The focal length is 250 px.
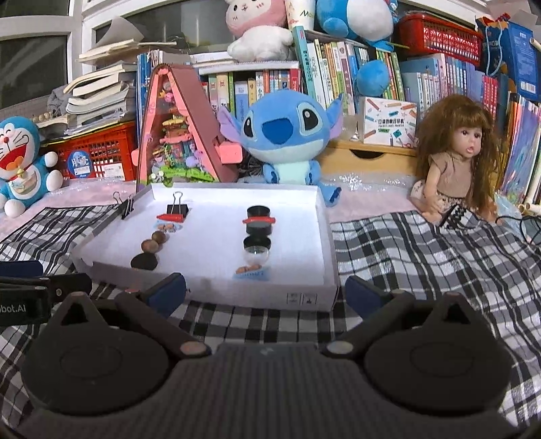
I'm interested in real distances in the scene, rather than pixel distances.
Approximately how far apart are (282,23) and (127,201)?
49.9 centimetres

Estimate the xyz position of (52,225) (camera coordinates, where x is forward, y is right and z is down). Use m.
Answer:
(0.338, -0.396, 0.020)

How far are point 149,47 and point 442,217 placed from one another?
69.2cm

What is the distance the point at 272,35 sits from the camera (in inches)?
17.43

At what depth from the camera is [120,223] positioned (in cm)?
33.4

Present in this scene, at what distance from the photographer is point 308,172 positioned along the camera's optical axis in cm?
39.3

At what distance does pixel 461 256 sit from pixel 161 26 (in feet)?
3.20

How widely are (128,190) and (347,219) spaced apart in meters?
0.42

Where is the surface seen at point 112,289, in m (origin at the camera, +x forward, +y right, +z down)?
(0.230, -0.169, 0.082)

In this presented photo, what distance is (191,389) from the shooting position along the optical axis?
0.04 metres

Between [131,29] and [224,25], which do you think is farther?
[224,25]

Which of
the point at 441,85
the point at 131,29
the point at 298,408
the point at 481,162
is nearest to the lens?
the point at 298,408

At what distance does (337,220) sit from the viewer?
0.36 meters

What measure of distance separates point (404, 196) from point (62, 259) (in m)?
0.58

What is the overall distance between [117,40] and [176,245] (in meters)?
0.54

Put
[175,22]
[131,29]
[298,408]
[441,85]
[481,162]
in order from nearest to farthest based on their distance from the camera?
1. [298,408]
2. [481,162]
3. [441,85]
4. [131,29]
5. [175,22]

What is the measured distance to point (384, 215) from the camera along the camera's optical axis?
0.34 m

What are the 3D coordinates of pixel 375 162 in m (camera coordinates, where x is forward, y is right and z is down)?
(0.465, 0.215, -0.104)

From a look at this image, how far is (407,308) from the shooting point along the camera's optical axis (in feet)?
0.23

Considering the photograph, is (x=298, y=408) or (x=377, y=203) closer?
(x=298, y=408)

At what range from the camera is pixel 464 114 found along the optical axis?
11.91 inches

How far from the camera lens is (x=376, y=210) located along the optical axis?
38.6 centimetres

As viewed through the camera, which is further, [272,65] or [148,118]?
[272,65]
